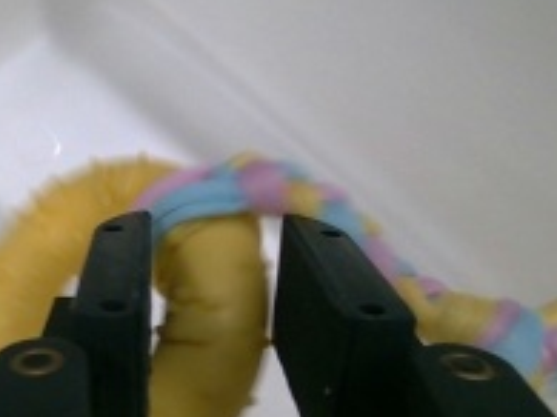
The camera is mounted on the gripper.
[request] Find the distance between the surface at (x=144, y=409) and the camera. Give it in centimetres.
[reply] 8cm, roughly.
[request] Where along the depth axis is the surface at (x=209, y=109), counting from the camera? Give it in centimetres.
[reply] About 27cm.
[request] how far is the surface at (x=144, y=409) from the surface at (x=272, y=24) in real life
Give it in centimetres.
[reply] About 19cm.
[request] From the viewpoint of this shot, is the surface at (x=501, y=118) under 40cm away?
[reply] Yes
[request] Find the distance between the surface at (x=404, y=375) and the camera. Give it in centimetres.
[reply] About 8cm from the camera.
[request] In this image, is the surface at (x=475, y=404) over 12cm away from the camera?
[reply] No
